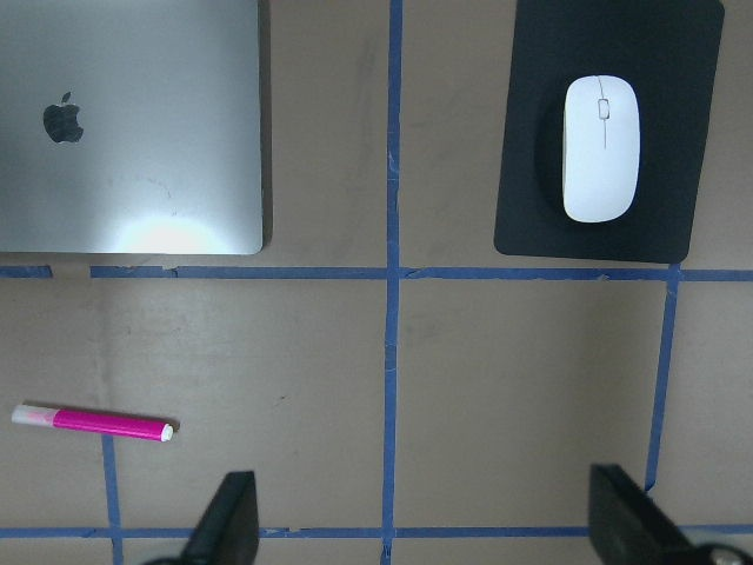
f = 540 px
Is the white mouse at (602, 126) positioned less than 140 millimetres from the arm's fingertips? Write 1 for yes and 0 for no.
0
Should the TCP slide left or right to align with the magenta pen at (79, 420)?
left
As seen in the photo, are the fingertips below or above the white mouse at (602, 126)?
below
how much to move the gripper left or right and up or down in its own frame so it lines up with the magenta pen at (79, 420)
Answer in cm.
26.8 left / 8.7 down
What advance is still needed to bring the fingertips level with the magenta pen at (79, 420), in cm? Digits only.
29.6
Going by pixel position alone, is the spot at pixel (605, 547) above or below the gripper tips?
below
